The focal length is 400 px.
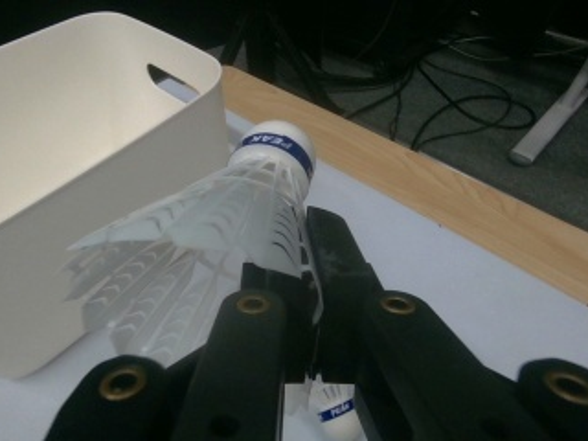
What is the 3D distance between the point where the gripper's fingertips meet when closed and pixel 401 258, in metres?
0.263

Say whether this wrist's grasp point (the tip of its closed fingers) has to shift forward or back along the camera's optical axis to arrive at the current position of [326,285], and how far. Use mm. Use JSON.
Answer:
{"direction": "back", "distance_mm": 32}

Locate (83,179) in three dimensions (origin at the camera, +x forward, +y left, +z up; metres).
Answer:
(0.216, 0.119, 0.023)

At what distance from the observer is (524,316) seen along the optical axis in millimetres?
324

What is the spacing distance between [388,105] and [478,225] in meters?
1.261

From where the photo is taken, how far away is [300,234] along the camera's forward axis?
0.106m

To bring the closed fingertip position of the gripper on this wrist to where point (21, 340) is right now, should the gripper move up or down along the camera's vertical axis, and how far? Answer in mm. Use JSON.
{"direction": "down", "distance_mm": 72}

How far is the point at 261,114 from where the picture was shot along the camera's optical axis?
0.522 m

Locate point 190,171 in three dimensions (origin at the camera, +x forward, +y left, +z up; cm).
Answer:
(29.1, 7.7, 3.6)

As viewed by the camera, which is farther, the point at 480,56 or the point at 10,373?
the point at 480,56

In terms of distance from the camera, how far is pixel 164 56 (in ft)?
1.098

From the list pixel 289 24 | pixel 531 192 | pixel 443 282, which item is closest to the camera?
pixel 443 282

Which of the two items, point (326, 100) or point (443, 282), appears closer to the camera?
point (443, 282)

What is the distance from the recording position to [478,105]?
155.9cm

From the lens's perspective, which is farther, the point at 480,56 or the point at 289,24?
the point at 480,56

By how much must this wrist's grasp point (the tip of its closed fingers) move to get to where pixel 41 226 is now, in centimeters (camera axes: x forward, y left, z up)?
(9.8, 14.1, 0.5)

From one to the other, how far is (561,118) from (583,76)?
149 millimetres

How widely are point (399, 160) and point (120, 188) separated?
1.060ft

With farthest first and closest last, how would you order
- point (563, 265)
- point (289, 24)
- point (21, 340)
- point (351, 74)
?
point (351, 74)
point (289, 24)
point (563, 265)
point (21, 340)

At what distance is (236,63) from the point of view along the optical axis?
1.563m

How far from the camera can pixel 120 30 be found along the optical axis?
1.143 feet

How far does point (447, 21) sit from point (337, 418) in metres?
1.946

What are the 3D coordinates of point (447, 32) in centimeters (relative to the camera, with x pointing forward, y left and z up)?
(186.0, -69.0, 85.3)

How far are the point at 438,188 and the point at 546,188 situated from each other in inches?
41.61

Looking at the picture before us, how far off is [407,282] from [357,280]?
27.7cm

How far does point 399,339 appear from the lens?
0.065m

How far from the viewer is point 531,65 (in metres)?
1.716
